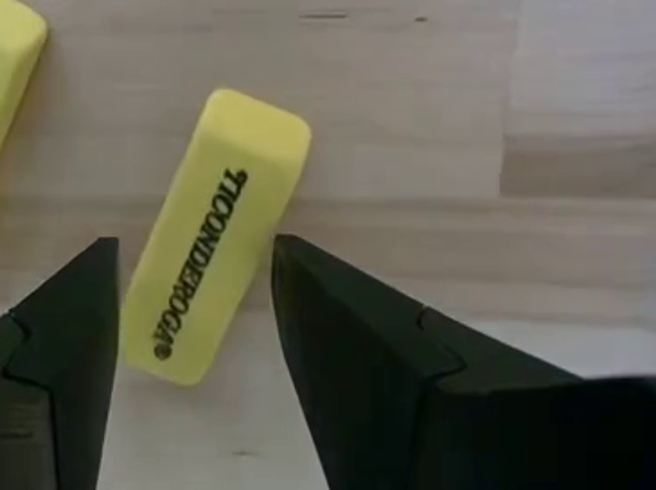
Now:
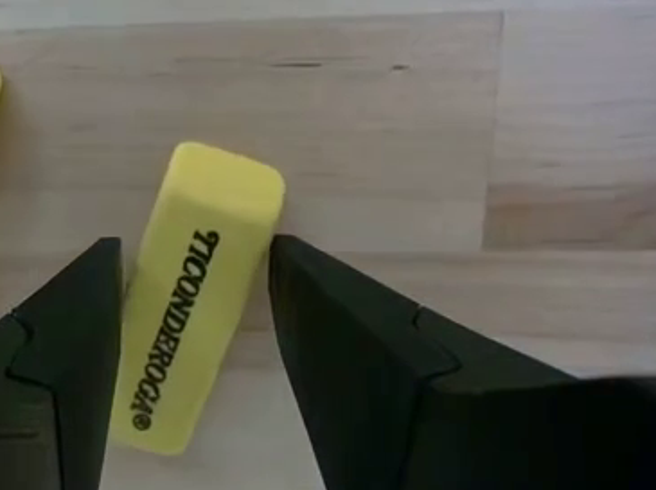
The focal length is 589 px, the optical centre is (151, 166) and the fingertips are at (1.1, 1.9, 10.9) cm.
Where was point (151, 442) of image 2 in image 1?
[170, 371]
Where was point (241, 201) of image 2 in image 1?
[269, 147]
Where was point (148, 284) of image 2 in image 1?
[177, 220]
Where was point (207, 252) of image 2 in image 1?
[235, 190]
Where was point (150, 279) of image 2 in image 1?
[179, 215]
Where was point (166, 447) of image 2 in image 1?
[185, 377]
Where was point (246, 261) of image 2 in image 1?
[272, 204]
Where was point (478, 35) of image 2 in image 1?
out of view
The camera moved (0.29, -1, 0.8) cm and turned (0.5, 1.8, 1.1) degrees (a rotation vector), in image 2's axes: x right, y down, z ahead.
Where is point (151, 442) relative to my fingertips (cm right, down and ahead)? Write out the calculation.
In image 1: (170, 371)
Lens distortion: small
Corrected for the turn = (170, 371) rotated by (-0.5, -1.8, -1.1) degrees = (156, 376)
Shift in y = 376 − 442 = -66 px
Pixels from centre = 376 − 166 = 210 px
Depth = (focal length × move down − pixels from centre × move ahead) ÷ shift = (589 × (-1) − 210 × 0.8) ÷ (-66) = (-589 − 168) ÷ (-66) = -757 ÷ (-66) = 11.5 cm
Right of the camera = (x − centre x) × depth ÷ focal length = (151 − 151) × 11.5 ÷ 589 = 0.0 cm
Down from the camera = (y − centre y) × depth ÷ focal length = (442 − 166) × 11.5 ÷ 589 = 5.4 cm
Offset = (right, down, depth) − fingertips = (0.0, 5.4, 11.5) − (1.1, 1.9, 10.9) = (-1.1, 3.5, 0.6) cm
Is that point where the fingertips would close? no
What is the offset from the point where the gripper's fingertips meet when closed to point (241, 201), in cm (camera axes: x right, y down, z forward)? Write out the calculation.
In image 1: (269, 147)
Lens distortion: small
Corrected for the turn = (269, 147) rotated by (-0.5, -1.8, -1.1) degrees = (250, 150)
Shift in y = 150 − 201 = -51 px
Pixels from centre = 150 − 166 = -16 px
Depth = (focal length × move down − pixels from centre × move ahead) ÷ shift = (589 × (-1) − (-16) × 0.8) ÷ (-51) = (-589 − (-12.8)) ÷ (-51) = -576.2 ÷ (-51) = 11.3 cm
Right of the camera = (x − centre x) × depth ÷ focal length = (241 − 151) × 11.3 ÷ 589 = 1.7 cm
Down from the camera = (y − centre y) × depth ÷ focal length = (201 − 166) × 11.3 ÷ 589 = 0.7 cm
Offset = (right, down, depth) − fingertips = (1.7, 0.7, 11.3) − (1.1, 1.9, 10.9) = (0.6, -1.2, 0.4) cm
Is that point where the fingertips would close? maybe
